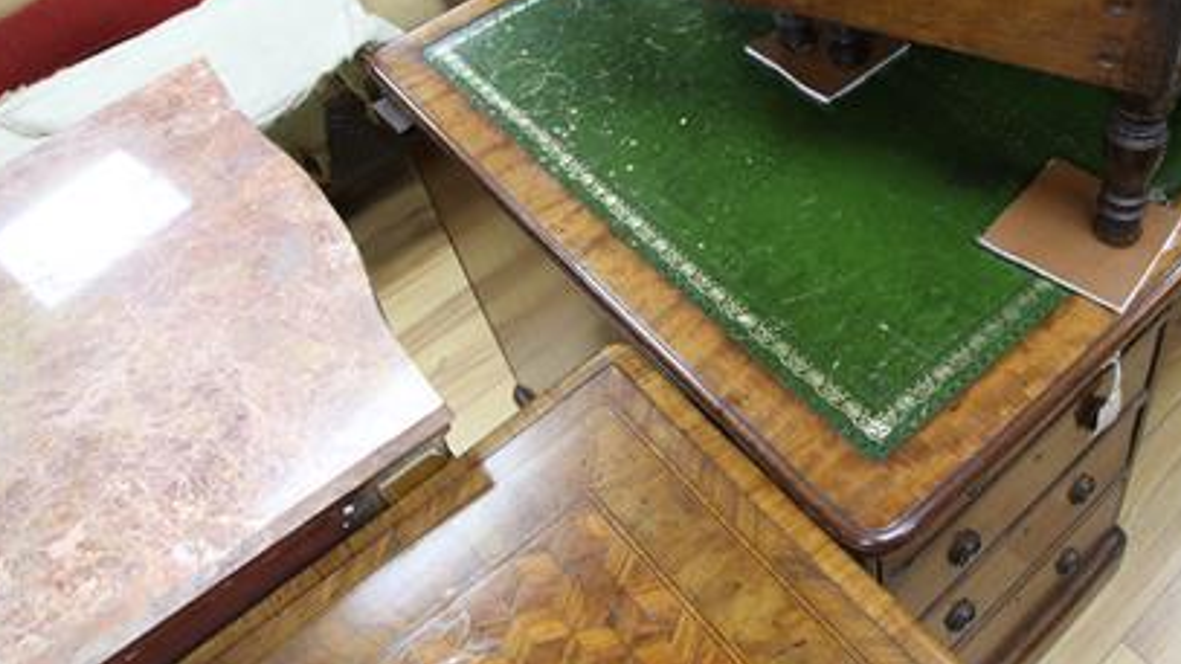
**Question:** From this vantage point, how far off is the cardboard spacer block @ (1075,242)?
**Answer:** ~44.0 inches

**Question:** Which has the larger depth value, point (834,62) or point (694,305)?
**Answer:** Point (834,62)

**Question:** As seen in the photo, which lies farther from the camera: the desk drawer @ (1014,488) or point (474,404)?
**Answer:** Point (474,404)

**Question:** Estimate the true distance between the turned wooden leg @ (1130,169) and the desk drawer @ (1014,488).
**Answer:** ~12.8 inches

